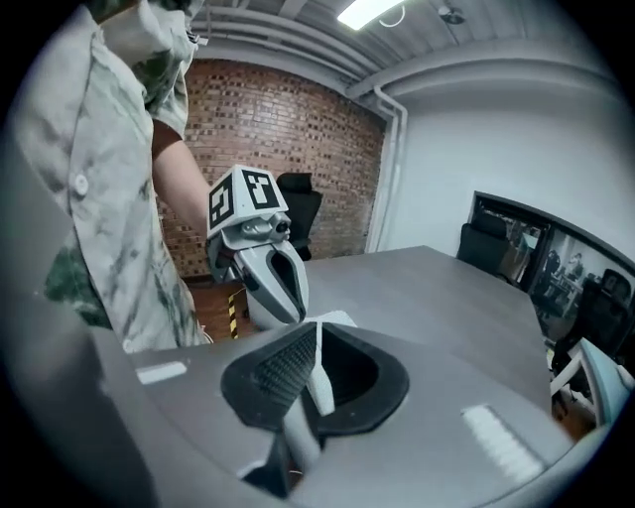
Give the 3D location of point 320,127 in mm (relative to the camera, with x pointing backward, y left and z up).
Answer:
(-1373, -22, 1341)

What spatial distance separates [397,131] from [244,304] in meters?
2.562

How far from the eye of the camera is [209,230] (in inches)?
5.48

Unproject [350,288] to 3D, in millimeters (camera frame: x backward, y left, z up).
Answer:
(-396, -87, -105)

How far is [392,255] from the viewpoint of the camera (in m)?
0.665

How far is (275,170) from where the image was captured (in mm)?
1342

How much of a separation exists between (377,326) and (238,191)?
32.1 cm

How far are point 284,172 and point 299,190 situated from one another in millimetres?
438

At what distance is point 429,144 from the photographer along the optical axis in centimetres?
127.7

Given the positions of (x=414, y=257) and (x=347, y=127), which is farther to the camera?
(x=347, y=127)

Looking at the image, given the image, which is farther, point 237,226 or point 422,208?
point 422,208

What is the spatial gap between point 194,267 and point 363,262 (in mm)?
1606

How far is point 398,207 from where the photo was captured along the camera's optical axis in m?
1.747

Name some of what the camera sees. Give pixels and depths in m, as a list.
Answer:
- pack (336, 318): 0.222 m

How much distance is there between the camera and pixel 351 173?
1774mm

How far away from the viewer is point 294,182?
1135 millimetres

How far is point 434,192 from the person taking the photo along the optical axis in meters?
1.352

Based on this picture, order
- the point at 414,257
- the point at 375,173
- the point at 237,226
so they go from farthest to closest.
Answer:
the point at 375,173 > the point at 414,257 > the point at 237,226
